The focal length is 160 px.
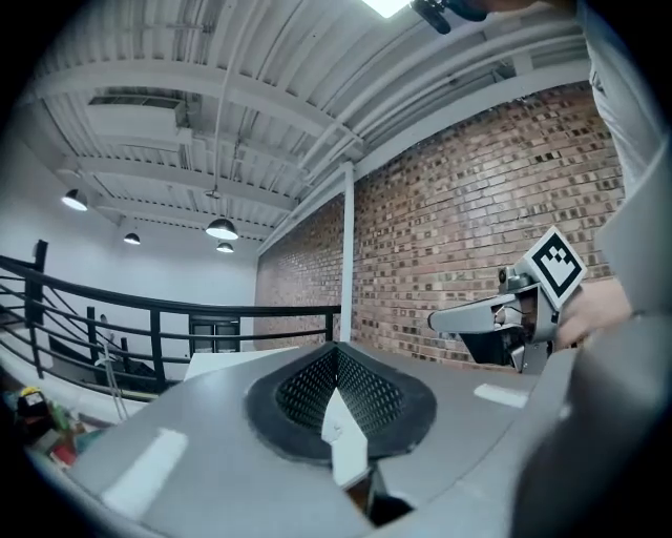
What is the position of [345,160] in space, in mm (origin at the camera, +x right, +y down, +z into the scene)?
(129, -1365, 1809)

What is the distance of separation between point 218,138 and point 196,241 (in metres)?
4.374

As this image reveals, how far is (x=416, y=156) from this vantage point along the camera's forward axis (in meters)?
1.124

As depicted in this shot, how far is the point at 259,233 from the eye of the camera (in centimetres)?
477.5

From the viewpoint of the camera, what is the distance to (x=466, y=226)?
0.810 meters

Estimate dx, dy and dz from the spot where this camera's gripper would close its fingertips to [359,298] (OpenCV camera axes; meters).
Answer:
(0.219, 0.258, 1.378)

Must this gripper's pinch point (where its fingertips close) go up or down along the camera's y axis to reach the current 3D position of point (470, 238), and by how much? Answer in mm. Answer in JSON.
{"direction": "up", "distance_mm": 227}

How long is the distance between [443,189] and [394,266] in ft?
2.262

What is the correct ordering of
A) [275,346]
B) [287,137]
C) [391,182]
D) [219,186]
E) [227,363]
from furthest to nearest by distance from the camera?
[275,346] > [219,186] > [287,137] > [391,182] > [227,363]

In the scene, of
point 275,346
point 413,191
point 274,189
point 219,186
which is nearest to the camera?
point 413,191

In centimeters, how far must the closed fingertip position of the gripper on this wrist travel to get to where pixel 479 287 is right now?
102.2

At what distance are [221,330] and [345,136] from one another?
279.72 inches

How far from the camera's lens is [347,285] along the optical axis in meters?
1.410

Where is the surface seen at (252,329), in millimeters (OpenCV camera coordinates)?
(-3385, 2562, 5757)

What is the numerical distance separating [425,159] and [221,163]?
9.665ft

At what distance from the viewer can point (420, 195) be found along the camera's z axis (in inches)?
42.84

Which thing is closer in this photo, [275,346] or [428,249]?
[428,249]

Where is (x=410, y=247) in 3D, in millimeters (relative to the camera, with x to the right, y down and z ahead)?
(563, -145, 1134)

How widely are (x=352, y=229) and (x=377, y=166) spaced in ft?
2.511

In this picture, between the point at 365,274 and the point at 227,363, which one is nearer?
the point at 227,363

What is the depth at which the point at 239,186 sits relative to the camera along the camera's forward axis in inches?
100.01

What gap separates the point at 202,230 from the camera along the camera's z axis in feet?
14.257

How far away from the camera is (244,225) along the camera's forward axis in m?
4.386

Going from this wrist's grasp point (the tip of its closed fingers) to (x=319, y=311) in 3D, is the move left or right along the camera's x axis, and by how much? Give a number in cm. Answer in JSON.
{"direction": "left", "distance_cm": 15.6}

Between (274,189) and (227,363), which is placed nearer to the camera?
(227,363)

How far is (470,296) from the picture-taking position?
29.75 inches

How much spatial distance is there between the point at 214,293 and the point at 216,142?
482.6 cm
